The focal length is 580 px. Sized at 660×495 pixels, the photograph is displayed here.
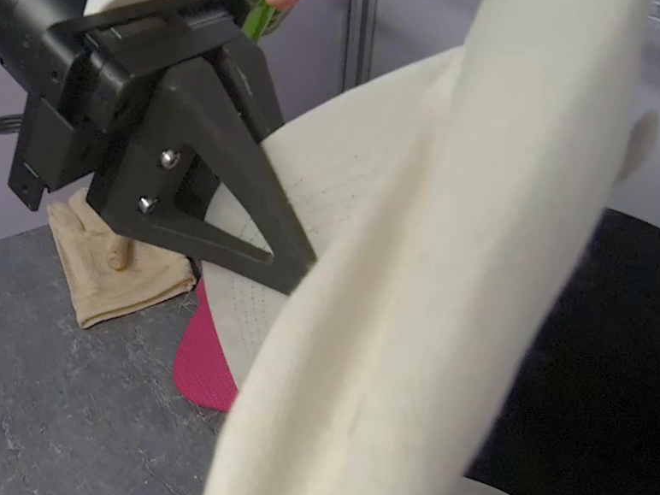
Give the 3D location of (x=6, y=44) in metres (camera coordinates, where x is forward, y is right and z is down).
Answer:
(0.171, -0.102, -0.061)

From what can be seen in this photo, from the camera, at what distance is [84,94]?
0.17m

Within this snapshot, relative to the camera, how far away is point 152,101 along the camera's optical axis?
0.18 m

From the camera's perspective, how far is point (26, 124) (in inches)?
6.64

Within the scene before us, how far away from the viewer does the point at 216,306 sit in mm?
207

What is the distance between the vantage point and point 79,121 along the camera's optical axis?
0.549 ft

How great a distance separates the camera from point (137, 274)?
60.1cm

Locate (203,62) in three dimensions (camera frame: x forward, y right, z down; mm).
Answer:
(189, -42, -55)

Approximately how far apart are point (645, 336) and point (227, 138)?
0.32 metres

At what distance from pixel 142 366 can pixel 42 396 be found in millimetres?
97

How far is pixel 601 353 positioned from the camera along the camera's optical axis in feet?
1.35

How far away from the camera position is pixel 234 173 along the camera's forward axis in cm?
18.3

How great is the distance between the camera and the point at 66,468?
16.56 inches

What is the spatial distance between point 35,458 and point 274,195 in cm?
37.2

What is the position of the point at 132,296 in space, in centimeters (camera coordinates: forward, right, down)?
(57.3, -20.4, 4.5)
